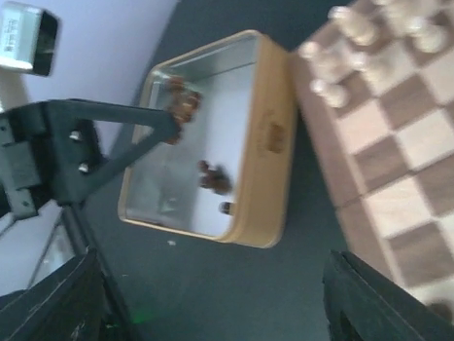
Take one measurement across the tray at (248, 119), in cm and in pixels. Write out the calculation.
Actual size ~ 20.4 cm
Opposite edges: (197, 235), (235, 35)
Size in pixels = sqrt((235 - 197)**2 + (235 - 35)**2) = 204 px
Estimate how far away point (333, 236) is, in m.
0.28
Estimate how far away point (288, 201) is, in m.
0.32
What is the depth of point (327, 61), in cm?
28.2
